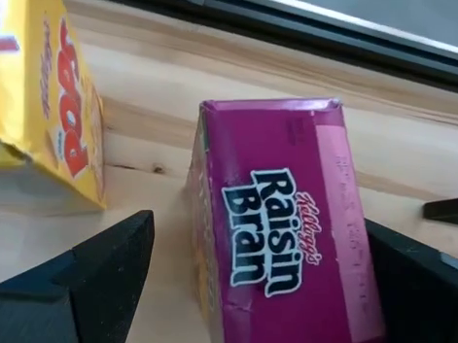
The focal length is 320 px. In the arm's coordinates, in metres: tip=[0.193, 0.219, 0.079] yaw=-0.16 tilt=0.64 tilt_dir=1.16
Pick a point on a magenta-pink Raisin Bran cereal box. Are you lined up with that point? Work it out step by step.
Magenta-pink Raisin Bran cereal box: at (285, 218)
Spot straight below the gripper: (248, 226)
Gap right in the image ≈ 0.000 m
Gap up in the image ≈ -0.001 m
Image right, in the arm's axes = (cos(yaw), sin(yaw)) = (cos(-0.16), sin(-0.16)) = (0.987, -0.159)
Image up, in the arm's axes = (-sin(yaw), cos(yaw)) = (0.159, 0.987)
Move = gap right * image right + gap up * image up = 0.000 * (0.987, -0.159) + (-0.001) * (0.159, 0.987) = (0.000, -0.001) m
Goal = tip + move = (0.193, 0.219) + (0.000, -0.001) = (0.193, 0.218) m
Distance to move = sqrt(0.000^2 + (-0.001)^2) = 0.001 m
Lined up (within 0.02 m)? 0.001 < 0.02, so yes
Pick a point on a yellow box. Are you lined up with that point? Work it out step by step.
Yellow box: at (4, 82)
Spot straight below the gripper: (248, 226)
Gap right in the image ≈ -0.069 m
Gap up in the image ≈ 0.030 m
Image right, in the arm's axes = (cos(yaw), sin(yaw)) = (cos(-0.16), sin(-0.16)) = (0.987, -0.159)
Image up, in the arm's axes = (-sin(yaw), cos(yaw)) = (0.159, 0.987)
Move = gap right * image right + gap up * image up = -0.069 * (0.987, -0.159) + 0.030 * (0.159, 0.987) = (-0.063, 0.041) m
Goal = tip + move = (0.193, 0.219) + (-0.063, 0.041) = (0.130, 0.260) m
Distance to move = sqrt((-0.063)^2 + 0.041^2) = 0.075 m
Lined up (within 0.02 m)? 0.075 >= 0.02, so no
